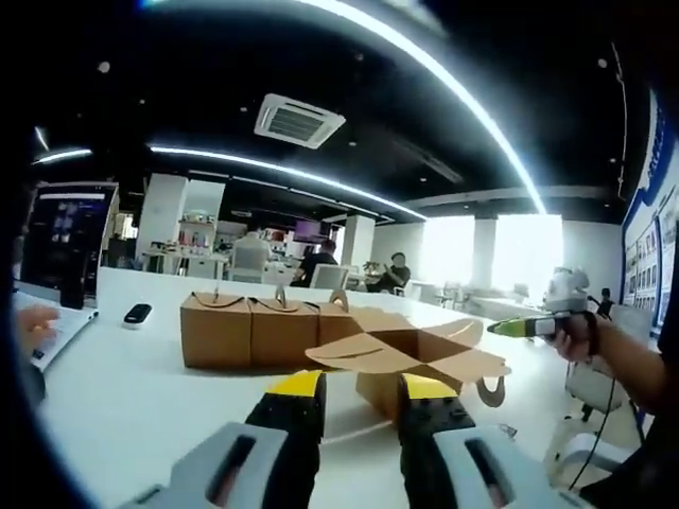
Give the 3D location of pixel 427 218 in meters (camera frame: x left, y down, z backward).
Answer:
(-1.708, -1.329, -5.136)

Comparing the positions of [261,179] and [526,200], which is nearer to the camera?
[526,200]

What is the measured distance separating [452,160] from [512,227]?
6.506 ft

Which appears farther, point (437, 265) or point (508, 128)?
point (437, 265)

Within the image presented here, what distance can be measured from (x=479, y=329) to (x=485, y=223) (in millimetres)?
4663

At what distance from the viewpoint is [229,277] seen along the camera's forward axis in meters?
2.461

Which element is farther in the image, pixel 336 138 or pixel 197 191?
pixel 197 191

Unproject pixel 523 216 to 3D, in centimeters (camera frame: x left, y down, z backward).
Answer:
(-328.3, -112.0, -340.1)

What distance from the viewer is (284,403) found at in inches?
2.93

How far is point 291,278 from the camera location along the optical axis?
10.057 ft

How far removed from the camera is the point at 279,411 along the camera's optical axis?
6.9cm

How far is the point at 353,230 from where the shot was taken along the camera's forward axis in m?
5.410

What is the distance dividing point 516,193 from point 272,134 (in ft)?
12.760

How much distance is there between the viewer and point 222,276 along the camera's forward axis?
307.9cm

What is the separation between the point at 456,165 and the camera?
2.926 m

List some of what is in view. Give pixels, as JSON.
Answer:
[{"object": "opened brown cardboard box", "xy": [408, 355]}, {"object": "smooth white table", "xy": [127, 403]}]

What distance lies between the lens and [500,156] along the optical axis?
7.555 feet

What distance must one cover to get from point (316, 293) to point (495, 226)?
14.008ft
